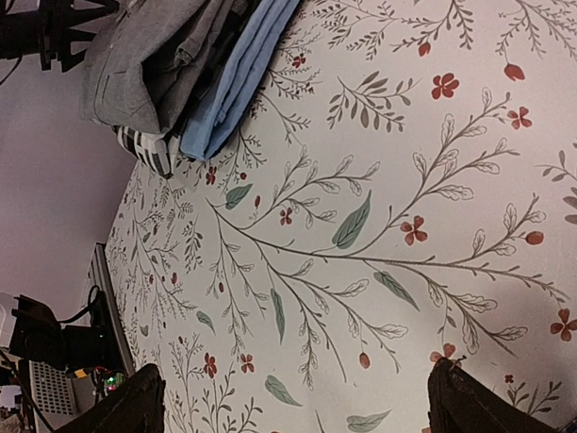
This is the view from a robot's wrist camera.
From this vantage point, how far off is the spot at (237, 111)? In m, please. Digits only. 0.251
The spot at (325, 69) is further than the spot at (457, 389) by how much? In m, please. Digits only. 0.141
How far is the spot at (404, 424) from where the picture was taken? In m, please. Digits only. 0.123
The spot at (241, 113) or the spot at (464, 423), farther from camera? spot at (241, 113)
